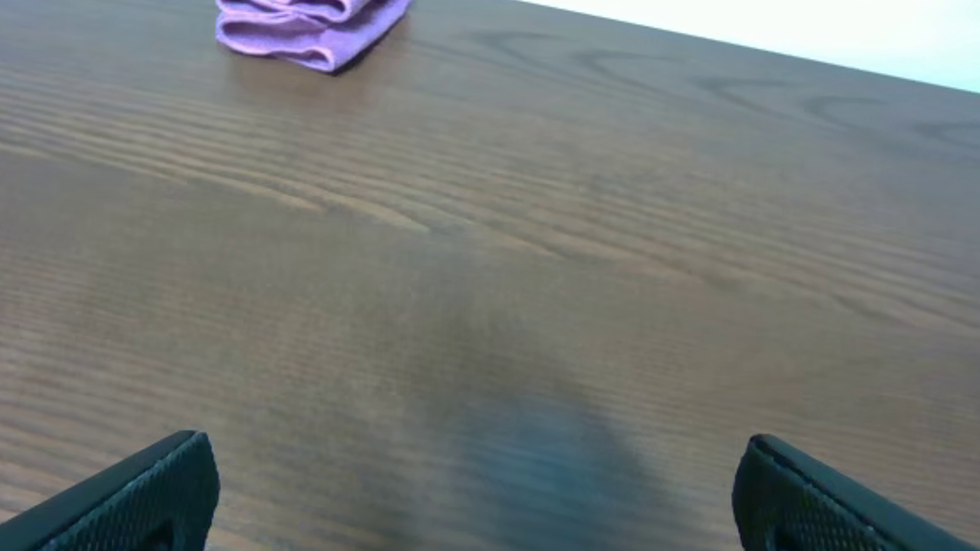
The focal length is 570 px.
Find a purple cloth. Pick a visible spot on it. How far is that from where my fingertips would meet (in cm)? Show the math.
Where the fingertips would meet: at (466, 464), depth ≈ 9.5 cm
Purple cloth: at (310, 0), depth ≈ 40.4 cm
Forward = object depth - fingertip depth = 40.4 - 9.5 = 30.9 cm
Right of the fingertips ≈ -11.5 cm
Down from the fingertips ≈ -22.1 cm
Straight-line distance = √(forward² + right² + down²) = √(30.9² + (-11.5)² + (-22.1)²) = 39.7 cm
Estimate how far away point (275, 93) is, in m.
0.39
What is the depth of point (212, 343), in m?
0.26
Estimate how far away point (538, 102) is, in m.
0.44
